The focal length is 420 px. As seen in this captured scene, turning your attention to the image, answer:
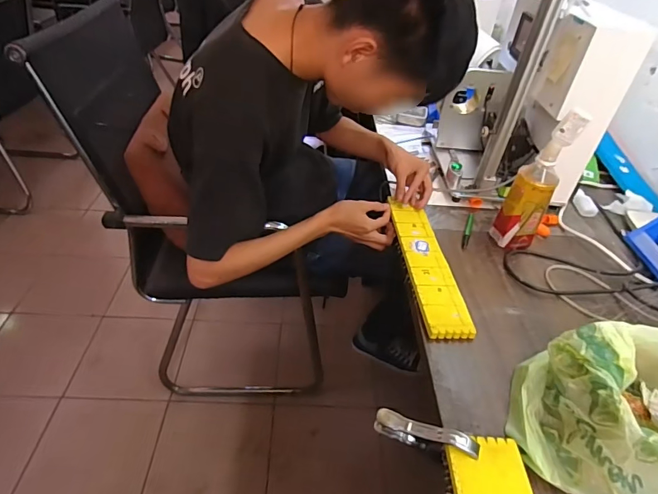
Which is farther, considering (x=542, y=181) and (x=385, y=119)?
(x=385, y=119)

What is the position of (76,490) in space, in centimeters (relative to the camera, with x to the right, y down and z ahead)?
(-62.2, 59.9, 100.8)

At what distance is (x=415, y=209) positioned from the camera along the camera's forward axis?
82.7 centimetres

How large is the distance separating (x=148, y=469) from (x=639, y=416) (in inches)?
42.32

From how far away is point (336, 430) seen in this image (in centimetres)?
112.7

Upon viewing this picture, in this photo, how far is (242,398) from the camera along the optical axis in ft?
4.029

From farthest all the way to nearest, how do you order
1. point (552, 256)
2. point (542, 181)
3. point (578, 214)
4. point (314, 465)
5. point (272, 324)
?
point (272, 324) > point (314, 465) > point (578, 214) > point (552, 256) > point (542, 181)

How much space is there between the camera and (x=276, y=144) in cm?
76.8

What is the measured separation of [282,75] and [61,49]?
379mm

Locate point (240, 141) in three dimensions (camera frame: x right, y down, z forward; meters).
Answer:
(-0.146, -0.173, 0.686)

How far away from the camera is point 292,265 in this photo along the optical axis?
927 millimetres

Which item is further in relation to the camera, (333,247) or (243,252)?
(333,247)

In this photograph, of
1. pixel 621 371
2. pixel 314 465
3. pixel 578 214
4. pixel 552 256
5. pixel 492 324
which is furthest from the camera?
pixel 314 465

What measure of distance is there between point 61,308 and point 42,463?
58.6 centimetres

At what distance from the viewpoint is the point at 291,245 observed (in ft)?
2.623

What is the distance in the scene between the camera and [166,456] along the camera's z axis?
1087mm

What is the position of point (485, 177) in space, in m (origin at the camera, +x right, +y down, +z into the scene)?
(0.314, -0.140, 0.849)

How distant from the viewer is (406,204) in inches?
32.88

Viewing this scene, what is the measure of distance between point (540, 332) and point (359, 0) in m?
0.541

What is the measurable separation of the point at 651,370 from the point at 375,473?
2.489 ft

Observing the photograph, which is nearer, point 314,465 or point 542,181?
point 542,181

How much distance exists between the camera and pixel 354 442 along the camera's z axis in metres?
1.104

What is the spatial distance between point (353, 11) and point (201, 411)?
1079mm
